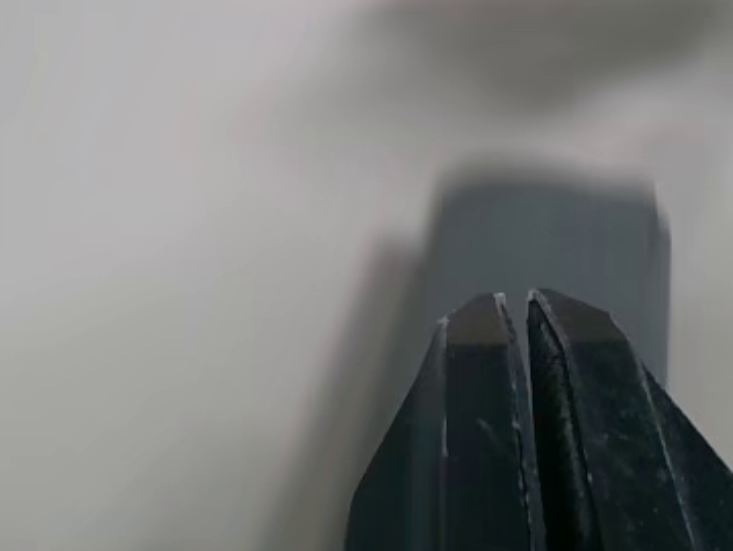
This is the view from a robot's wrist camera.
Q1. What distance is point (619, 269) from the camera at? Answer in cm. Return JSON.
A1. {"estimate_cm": 16.9}

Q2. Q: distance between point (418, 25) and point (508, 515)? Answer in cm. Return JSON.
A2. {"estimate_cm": 24.1}

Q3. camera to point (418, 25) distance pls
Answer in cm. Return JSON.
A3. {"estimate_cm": 27.8}

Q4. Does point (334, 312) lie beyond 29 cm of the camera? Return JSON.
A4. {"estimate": false}

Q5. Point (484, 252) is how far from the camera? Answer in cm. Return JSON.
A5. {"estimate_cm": 17.4}

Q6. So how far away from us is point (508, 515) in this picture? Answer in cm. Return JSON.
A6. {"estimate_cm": 6.1}

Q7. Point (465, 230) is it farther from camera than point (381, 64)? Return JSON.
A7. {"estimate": false}

